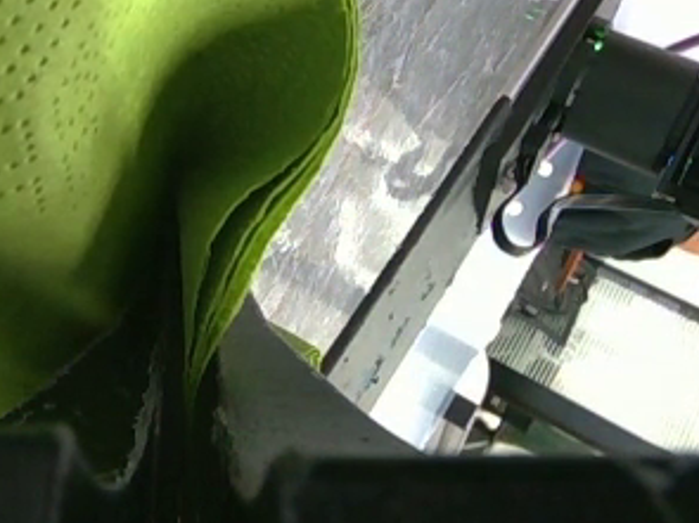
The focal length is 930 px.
**Identify whichever of point (510,192) and point (441,330) lies farther from the camera.**
point (441,330)

**ok so point (657,313) and point (58,207), which one is further away from the camera in this shot**
point (657,313)

**depth of point (458,259)
Measure in millimeters. No need to be exact. Leave out the unit.**
490

